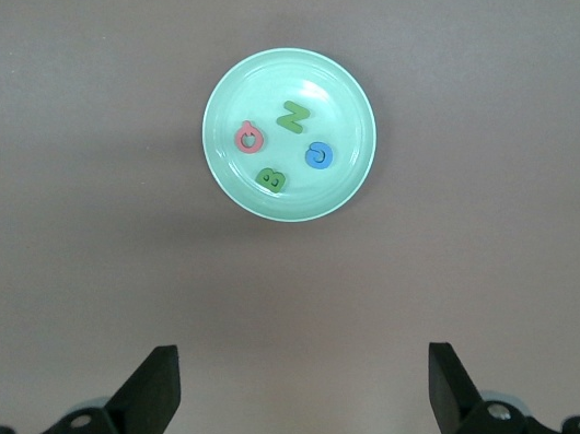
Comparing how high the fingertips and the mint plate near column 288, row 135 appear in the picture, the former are lower.
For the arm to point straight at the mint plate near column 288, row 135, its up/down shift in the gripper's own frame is 9.4 centimetres up.
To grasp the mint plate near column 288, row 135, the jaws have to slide left.
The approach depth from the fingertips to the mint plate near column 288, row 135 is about 35.5 centimetres.
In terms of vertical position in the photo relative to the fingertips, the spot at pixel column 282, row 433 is further down.
